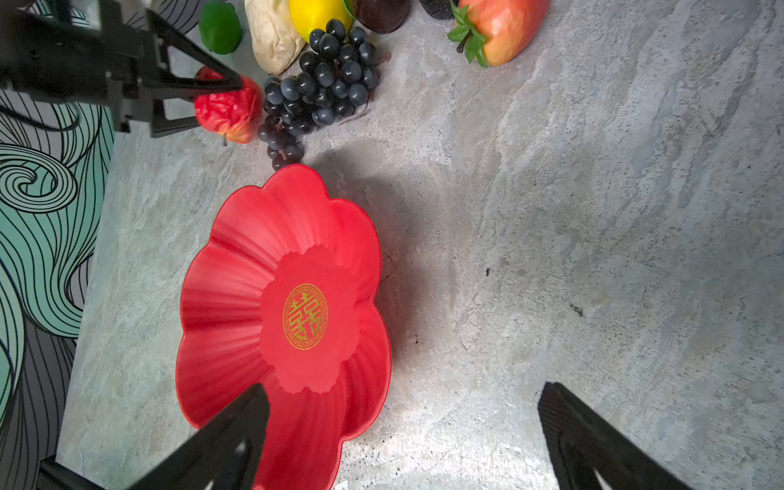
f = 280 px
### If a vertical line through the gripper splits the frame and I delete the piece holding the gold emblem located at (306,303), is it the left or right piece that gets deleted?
Left.

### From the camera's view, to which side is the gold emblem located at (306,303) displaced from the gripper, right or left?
Left.

